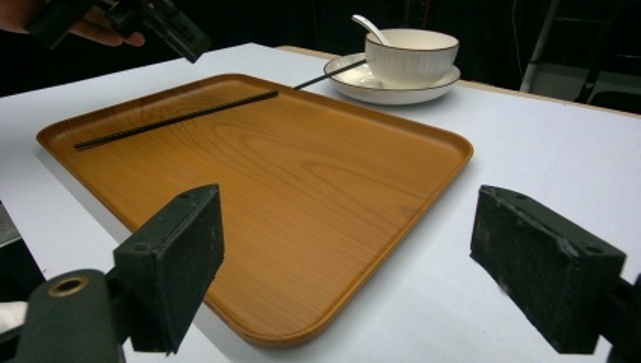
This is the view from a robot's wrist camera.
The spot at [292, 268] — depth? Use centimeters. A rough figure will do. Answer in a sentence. In camera coordinates, the spot at [292, 268] has a depth of 20cm.
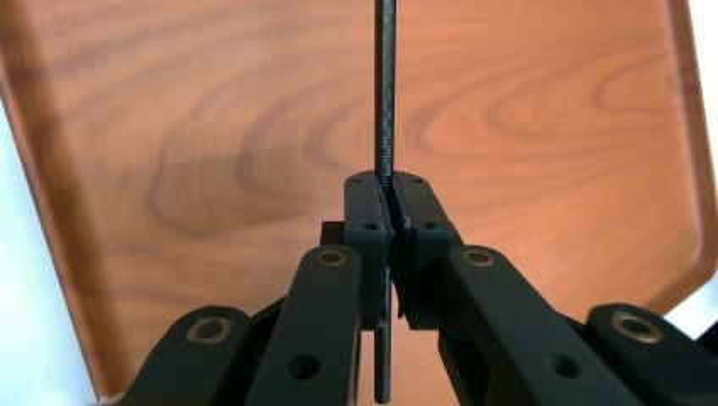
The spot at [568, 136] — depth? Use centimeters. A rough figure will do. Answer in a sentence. In camera coordinates, the spot at [568, 136] has a depth of 21cm.
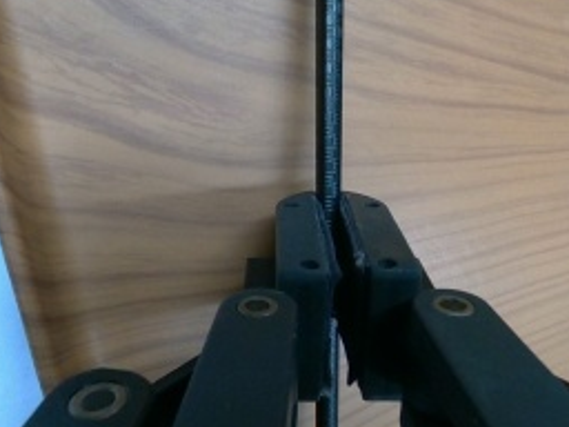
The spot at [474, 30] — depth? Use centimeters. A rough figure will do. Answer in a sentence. In camera coordinates, the spot at [474, 30] has a depth of 13cm.
